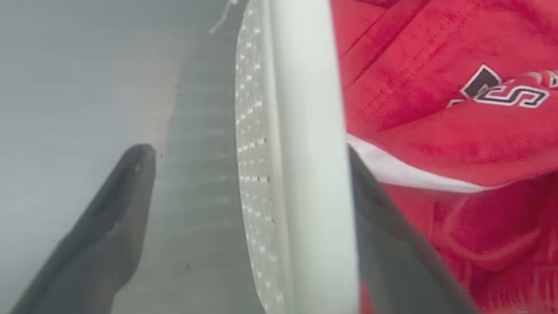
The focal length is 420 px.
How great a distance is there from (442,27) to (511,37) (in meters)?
0.032

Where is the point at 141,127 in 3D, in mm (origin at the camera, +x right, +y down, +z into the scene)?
(-77, -16, 231)

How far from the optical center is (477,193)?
0.184m

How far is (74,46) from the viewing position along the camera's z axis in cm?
22.2

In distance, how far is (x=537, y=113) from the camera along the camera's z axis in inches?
7.09

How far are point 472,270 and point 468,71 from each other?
87mm

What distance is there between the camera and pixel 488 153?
0.183 metres

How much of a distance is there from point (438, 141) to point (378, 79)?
0.038 meters

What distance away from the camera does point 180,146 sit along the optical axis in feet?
0.777

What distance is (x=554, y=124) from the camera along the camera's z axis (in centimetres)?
18.0

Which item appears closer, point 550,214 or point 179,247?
point 550,214

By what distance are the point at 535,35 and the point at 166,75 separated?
7.30 inches

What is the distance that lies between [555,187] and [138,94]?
0.664 feet

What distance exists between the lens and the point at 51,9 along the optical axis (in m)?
0.219

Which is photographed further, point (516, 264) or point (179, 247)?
point (179, 247)

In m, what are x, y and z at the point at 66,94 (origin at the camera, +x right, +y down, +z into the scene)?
(-0.116, -0.034, 0.220)

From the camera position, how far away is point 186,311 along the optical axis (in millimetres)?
235

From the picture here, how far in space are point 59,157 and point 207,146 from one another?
0.080 metres

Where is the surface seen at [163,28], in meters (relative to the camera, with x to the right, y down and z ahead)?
(-0.067, -0.074, 0.237)

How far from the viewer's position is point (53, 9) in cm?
22.0
